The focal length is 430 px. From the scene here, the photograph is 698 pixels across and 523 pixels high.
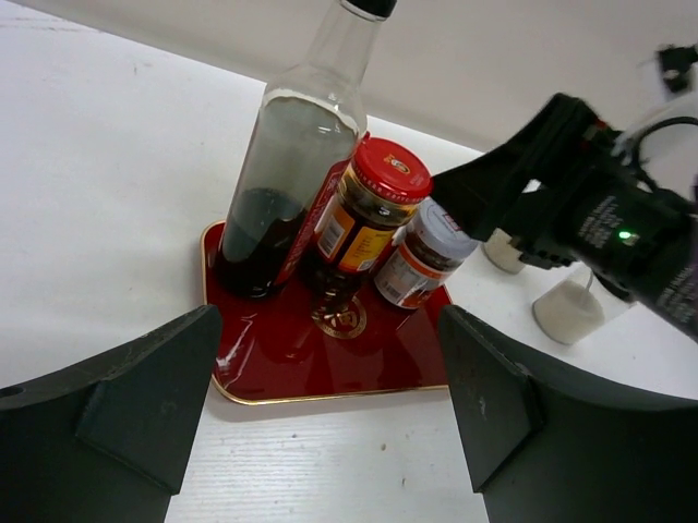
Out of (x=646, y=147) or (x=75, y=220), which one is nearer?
(x=646, y=147)

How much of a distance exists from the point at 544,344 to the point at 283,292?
304 mm

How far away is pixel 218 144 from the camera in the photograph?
1.516 ft

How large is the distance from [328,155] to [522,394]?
19.1 cm

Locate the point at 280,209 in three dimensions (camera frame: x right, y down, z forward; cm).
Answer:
(-3.9, -3.7, 27.3)

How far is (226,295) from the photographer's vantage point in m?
0.341

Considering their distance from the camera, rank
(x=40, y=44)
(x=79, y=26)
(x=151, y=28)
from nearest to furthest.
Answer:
(x=40, y=44), (x=79, y=26), (x=151, y=28)

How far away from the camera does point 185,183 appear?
40.6 cm

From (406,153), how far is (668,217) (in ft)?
0.565

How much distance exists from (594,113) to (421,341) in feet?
0.759

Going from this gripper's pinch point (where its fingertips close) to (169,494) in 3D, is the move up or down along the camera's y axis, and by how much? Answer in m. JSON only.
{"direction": "down", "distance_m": 0.041}

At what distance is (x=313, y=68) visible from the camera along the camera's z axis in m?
0.231

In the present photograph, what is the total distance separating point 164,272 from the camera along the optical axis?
1.103 feet

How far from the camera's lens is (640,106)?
732 mm

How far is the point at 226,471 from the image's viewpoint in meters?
0.266

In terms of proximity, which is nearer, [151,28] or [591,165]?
[591,165]

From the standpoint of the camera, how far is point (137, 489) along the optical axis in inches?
3.56

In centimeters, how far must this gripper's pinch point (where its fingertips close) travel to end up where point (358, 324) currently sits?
23.4

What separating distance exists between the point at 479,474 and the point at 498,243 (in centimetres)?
44.6

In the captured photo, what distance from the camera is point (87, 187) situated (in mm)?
357

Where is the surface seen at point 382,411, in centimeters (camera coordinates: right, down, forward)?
(3.3, 11.5, 33.9)

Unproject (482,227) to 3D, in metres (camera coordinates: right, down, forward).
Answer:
(0.092, -0.026, 0.276)

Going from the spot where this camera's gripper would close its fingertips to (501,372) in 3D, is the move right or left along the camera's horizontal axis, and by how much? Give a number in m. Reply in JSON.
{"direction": "right", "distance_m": 0.040}

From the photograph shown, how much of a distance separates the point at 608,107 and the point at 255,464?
2.604 ft

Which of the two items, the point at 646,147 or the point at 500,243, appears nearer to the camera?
the point at 646,147

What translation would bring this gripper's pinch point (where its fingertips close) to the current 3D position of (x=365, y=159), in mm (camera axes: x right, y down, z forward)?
(22, -92, 146)

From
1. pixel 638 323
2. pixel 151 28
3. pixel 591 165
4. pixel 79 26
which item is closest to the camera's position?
pixel 591 165
